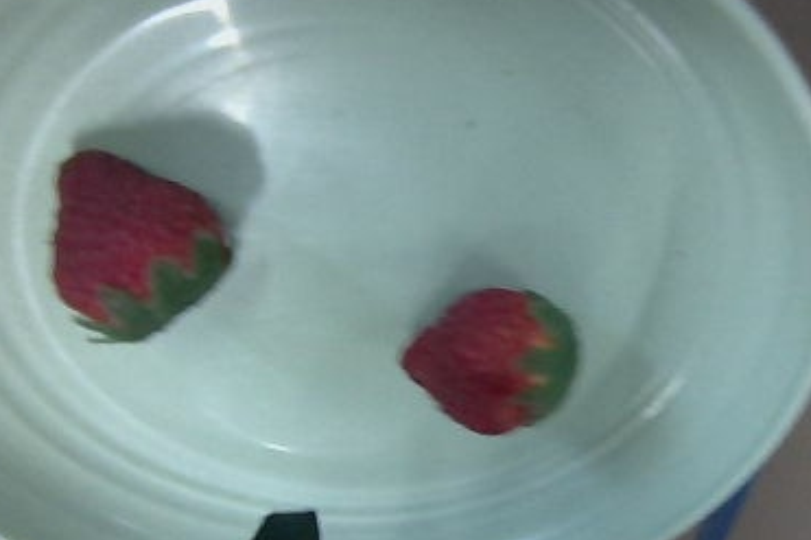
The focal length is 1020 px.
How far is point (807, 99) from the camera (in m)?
0.174
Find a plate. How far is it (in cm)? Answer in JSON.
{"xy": [440, 75], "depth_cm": 18.7}
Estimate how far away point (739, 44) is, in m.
0.171
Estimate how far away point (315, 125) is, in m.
0.192
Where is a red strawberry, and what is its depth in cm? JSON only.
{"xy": [138, 239], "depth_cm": 17.9}
